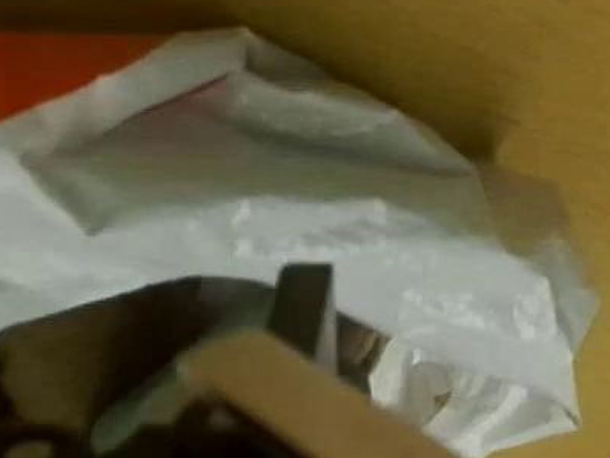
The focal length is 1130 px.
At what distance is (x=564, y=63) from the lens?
35.1 centimetres

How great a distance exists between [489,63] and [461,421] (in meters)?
0.140

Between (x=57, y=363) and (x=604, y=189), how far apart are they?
0.668ft

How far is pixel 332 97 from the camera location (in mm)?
298

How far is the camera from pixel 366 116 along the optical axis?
0.301 m

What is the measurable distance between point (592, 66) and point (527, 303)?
9.4cm

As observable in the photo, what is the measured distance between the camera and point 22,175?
242 mm

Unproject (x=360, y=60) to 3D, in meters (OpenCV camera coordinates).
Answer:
(0.016, -0.050, 0.329)

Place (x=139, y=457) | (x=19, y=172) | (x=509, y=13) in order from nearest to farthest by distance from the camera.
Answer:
(x=139, y=457)
(x=19, y=172)
(x=509, y=13)

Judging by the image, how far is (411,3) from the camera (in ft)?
1.040

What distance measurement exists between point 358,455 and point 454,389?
0.314 m

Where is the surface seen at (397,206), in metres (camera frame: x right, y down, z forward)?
(0.024, -0.006, 0.291)

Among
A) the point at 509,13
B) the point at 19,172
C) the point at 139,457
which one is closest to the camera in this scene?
the point at 139,457

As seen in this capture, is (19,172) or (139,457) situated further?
(19,172)

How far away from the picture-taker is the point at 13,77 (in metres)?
0.258

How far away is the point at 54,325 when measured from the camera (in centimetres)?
31.7

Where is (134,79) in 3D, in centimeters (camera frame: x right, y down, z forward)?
(-3.9, -3.5, 26.8)

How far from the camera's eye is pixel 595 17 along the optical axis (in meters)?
0.339

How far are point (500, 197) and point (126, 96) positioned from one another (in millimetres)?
125

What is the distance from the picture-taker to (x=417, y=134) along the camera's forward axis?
310mm

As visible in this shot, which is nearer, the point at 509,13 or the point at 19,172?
the point at 19,172
